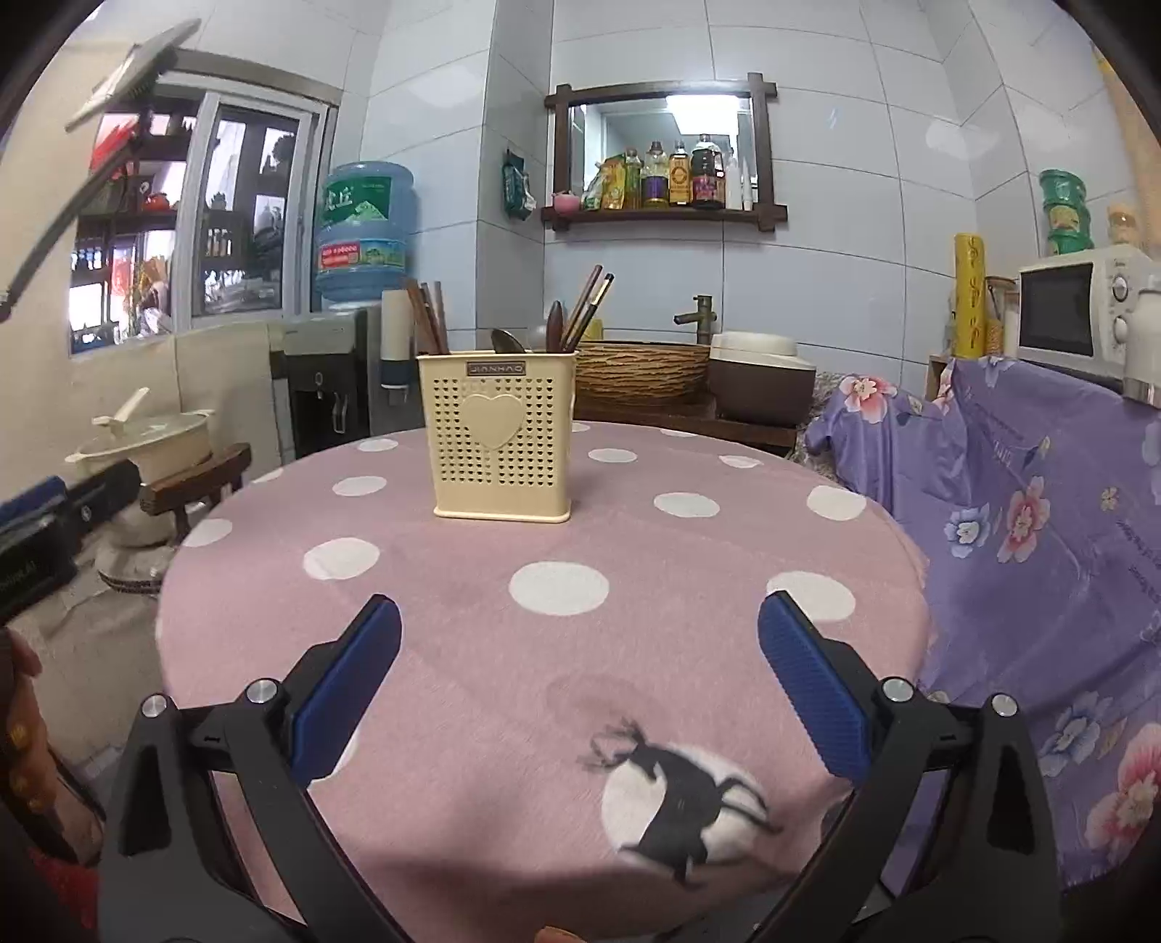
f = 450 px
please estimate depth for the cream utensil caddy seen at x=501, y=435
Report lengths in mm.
around 392 mm
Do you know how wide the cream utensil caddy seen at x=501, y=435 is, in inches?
around 5.2 in
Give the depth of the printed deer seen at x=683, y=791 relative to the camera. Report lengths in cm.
around 14.9 cm
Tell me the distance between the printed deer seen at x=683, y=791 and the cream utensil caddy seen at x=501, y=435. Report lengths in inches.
around 12.4 in
